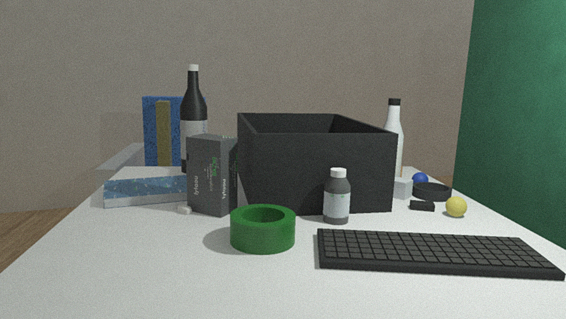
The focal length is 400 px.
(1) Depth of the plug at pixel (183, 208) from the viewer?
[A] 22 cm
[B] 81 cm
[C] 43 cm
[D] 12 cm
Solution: [B]
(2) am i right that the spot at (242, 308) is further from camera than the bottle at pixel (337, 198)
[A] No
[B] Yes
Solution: [A]
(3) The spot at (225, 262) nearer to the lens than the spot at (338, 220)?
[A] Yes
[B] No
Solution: [A]
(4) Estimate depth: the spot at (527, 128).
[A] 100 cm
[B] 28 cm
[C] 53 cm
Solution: [A]
